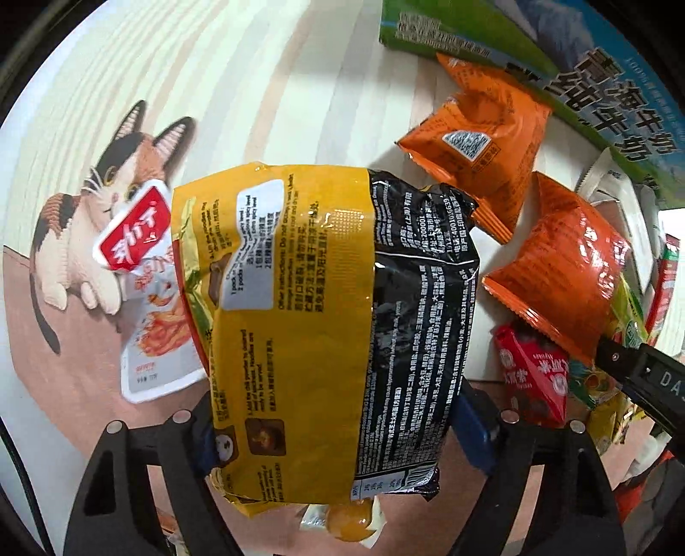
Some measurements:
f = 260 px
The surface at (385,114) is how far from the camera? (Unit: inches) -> It's 5.2in away.
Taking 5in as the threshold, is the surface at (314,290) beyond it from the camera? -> No.
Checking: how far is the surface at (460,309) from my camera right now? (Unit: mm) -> The camera is 77mm from the surface at (460,309).
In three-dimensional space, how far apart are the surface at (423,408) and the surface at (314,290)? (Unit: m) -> 0.054m
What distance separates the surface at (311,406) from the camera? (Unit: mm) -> Roughly 73mm.
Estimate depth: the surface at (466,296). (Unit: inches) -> Roughly 3.0in.
